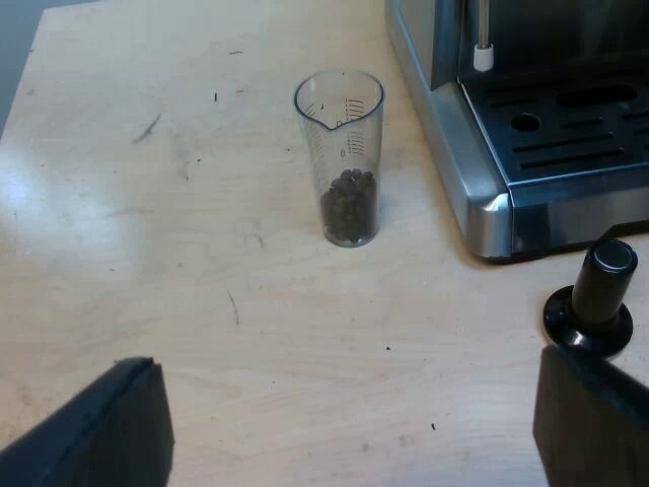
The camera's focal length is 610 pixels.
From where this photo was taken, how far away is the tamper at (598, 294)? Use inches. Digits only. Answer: 12.9
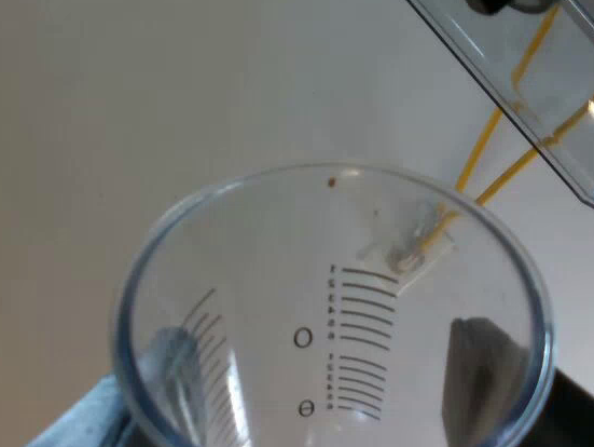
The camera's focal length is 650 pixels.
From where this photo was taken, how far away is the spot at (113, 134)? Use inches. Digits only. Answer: 35.2
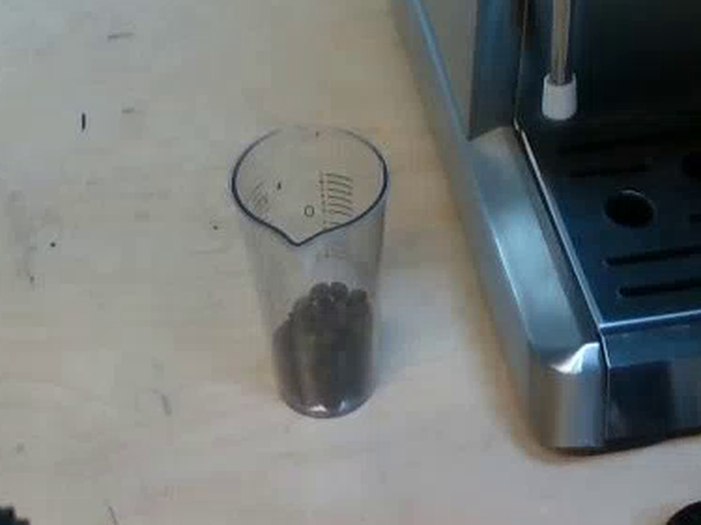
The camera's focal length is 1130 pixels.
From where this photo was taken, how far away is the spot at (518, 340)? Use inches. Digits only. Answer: 16.4
